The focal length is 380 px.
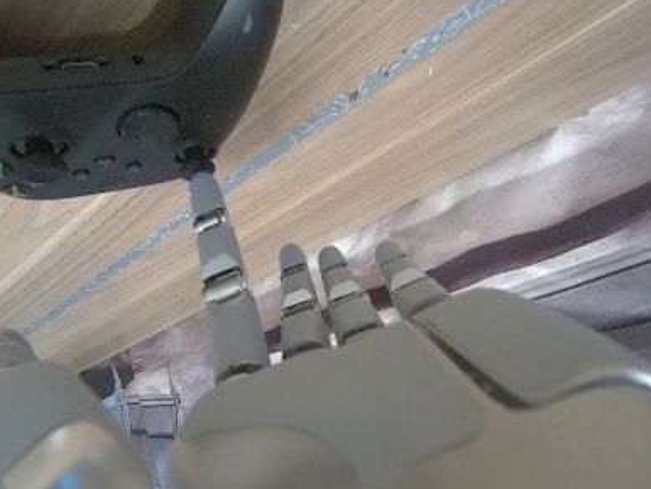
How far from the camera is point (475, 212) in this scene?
0.48 meters

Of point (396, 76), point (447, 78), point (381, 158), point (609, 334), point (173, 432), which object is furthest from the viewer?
point (173, 432)

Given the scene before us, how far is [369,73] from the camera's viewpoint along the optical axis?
24.7 cm

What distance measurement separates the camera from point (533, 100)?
0.37 m

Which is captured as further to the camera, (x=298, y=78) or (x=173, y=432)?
(x=173, y=432)

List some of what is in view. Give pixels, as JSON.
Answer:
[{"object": "controller", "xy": [27, 63]}]

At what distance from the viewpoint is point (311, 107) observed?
25.4 cm

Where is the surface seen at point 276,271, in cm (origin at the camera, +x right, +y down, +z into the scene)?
(-7.9, 3.9, 57.5)

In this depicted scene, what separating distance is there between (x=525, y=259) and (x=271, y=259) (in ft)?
0.98

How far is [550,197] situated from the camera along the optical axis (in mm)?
460

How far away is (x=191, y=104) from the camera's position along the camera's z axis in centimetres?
14.4

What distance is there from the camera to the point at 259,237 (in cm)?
43.1

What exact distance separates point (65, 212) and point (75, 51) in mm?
136

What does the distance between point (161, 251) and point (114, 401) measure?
0.55 m

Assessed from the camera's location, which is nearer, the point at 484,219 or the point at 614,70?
the point at 614,70

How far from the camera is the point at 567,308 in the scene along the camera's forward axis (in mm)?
433

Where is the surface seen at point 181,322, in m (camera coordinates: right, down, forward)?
(-0.265, 0.131, 0.655)

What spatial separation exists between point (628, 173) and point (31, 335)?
718 millimetres
